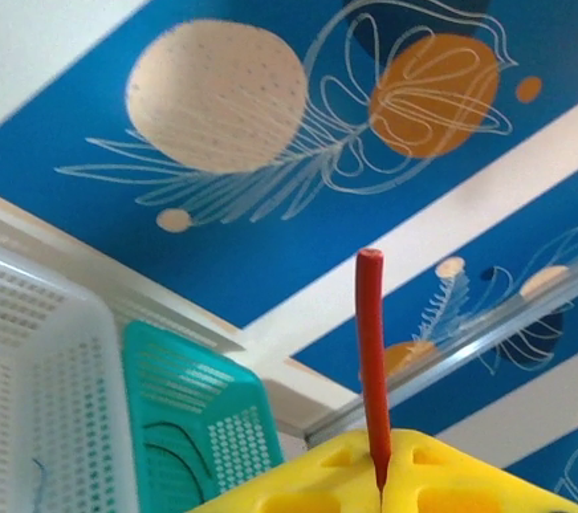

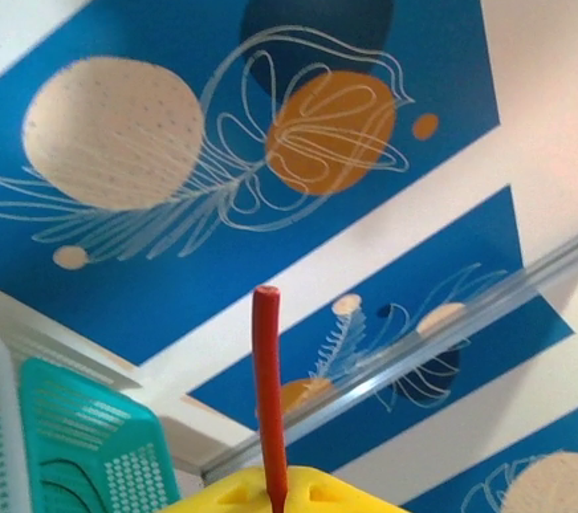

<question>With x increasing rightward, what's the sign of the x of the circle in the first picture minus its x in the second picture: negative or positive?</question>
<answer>positive</answer>
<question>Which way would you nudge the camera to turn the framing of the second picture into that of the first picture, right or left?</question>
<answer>left</answer>
